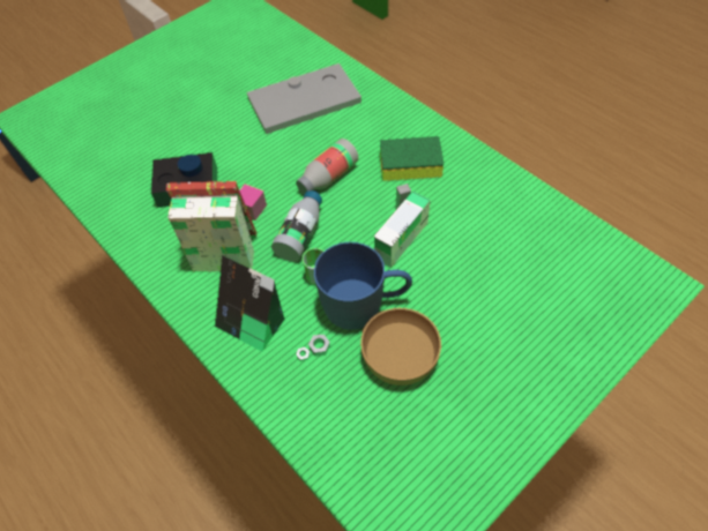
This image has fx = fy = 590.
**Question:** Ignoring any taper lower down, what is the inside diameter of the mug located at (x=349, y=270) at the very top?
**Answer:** approximately 3.6 inches

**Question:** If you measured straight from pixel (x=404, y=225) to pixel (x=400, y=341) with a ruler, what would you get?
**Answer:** approximately 6.7 inches

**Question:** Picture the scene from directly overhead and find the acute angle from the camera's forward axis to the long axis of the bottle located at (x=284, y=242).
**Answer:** approximately 24 degrees

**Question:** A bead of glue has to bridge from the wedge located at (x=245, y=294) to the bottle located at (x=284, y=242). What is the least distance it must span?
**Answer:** approximately 3.3 inches

